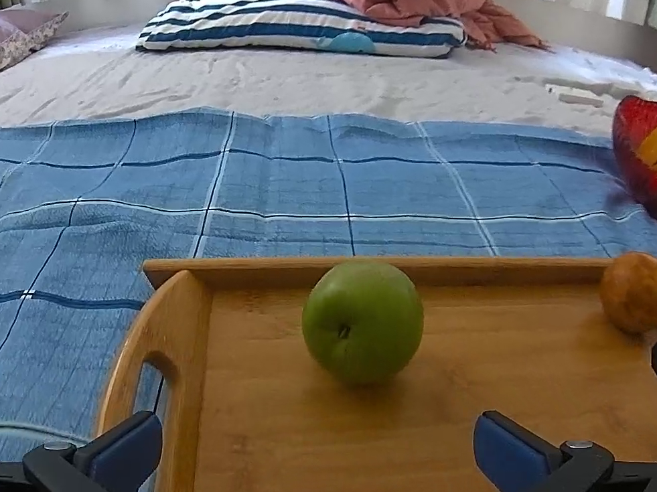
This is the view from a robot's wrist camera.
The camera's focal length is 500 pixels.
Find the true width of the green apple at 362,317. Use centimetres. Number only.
5.6
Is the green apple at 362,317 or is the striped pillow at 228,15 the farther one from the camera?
striped pillow
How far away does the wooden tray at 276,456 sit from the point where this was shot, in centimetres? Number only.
21.3
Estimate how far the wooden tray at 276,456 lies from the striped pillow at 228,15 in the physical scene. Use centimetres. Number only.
98.9
